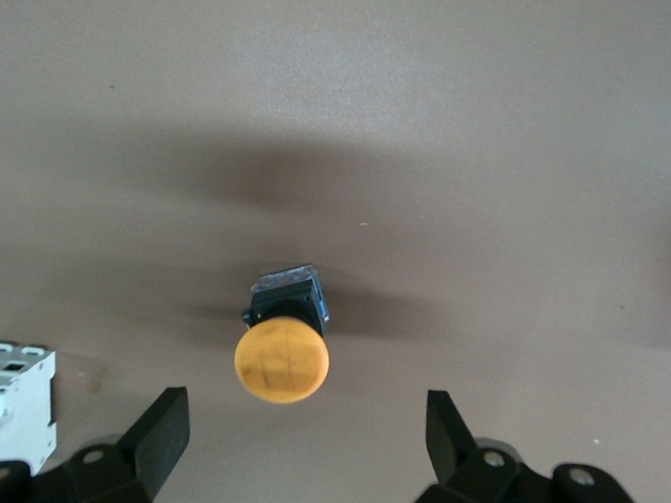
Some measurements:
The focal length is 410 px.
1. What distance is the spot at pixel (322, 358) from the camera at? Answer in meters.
0.169 meters.
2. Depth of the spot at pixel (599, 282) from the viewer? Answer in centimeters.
25.2 centimeters.
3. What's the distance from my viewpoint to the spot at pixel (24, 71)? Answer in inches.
7.8 inches.
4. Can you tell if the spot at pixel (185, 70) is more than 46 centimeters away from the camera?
No.
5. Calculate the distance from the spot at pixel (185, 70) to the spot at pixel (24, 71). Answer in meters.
0.077 meters.
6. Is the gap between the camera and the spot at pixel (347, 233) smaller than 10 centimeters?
No.
